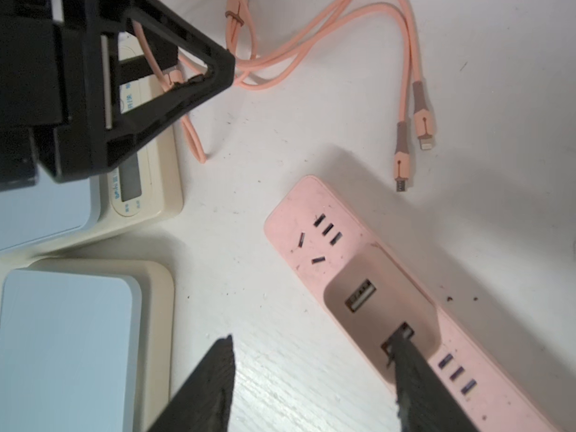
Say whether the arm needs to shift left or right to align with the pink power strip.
right
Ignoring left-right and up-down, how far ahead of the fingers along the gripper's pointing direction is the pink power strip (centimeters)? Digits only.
5.7
